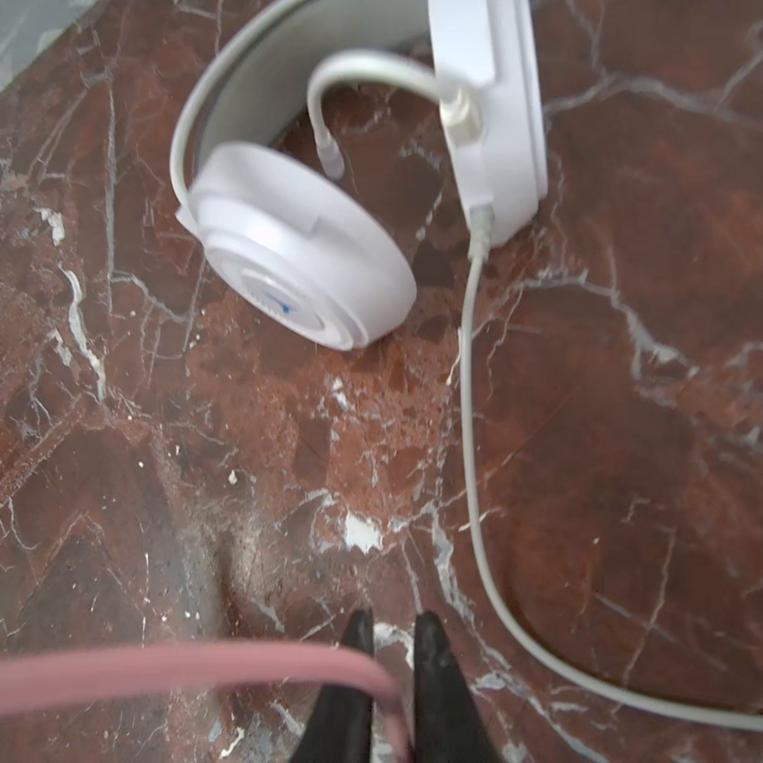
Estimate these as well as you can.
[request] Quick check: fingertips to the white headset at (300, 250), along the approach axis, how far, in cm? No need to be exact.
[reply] About 9cm
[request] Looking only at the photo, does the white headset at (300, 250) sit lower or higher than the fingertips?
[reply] Higher
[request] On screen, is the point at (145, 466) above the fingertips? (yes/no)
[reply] Yes
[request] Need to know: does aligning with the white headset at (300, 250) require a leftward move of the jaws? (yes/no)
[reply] Yes
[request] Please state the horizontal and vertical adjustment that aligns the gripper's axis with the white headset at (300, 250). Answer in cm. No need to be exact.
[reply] 3cm left, 6cm up
